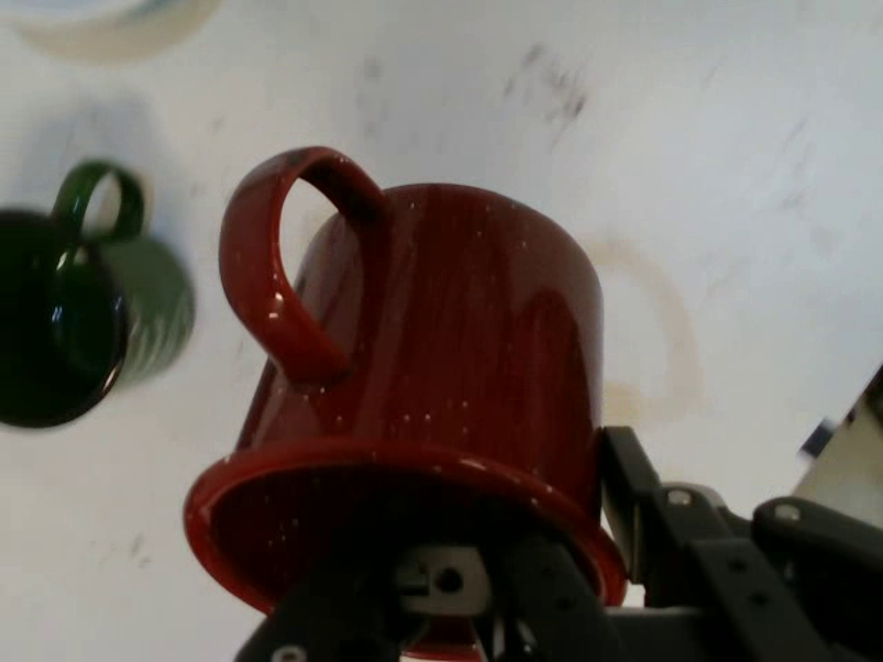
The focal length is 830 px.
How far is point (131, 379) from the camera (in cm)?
36.2
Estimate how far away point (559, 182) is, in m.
0.369
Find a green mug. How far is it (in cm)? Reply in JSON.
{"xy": [76, 317], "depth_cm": 40.7}
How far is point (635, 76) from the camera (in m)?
0.358
